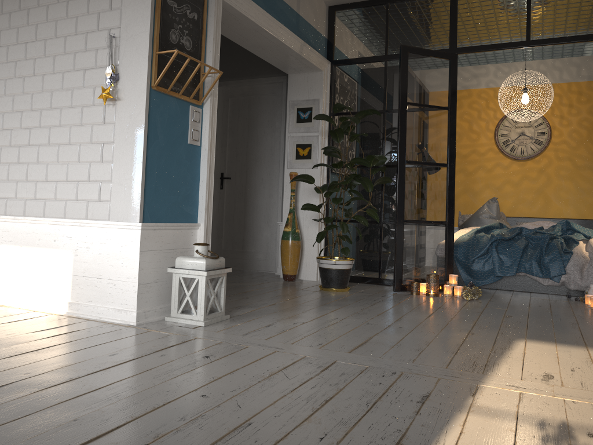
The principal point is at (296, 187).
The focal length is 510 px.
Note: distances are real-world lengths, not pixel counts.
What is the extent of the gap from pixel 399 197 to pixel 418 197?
22 centimetres

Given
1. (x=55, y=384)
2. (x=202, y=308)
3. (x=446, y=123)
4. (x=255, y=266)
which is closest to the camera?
(x=55, y=384)

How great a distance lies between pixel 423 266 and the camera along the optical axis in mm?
4816

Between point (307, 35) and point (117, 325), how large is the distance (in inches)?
134

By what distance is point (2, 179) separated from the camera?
11.6ft

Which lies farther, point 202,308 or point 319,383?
point 202,308

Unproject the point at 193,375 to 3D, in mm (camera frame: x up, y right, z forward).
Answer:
(-771, -421, 2100)

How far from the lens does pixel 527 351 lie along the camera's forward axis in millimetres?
2719

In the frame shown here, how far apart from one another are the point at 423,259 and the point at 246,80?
302cm

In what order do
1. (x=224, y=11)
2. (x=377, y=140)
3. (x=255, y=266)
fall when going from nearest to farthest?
(x=224, y=11) < (x=377, y=140) < (x=255, y=266)

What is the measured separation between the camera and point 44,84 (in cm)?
342

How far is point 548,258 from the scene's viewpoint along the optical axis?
4932 mm

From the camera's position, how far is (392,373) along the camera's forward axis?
7.34 feet

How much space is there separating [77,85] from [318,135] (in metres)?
2.71

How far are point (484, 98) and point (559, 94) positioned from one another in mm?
967

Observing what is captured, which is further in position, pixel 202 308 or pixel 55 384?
pixel 202 308

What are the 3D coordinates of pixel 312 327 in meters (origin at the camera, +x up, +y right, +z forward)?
(-0.85, 0.10, 3.12)

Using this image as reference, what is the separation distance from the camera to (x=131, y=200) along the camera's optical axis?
304cm

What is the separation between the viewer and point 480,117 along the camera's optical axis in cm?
746

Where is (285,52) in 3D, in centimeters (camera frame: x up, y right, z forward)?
(129, -10, 490)

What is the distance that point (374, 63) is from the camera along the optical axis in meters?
5.41

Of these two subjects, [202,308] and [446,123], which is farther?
[446,123]

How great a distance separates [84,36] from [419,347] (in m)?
2.78
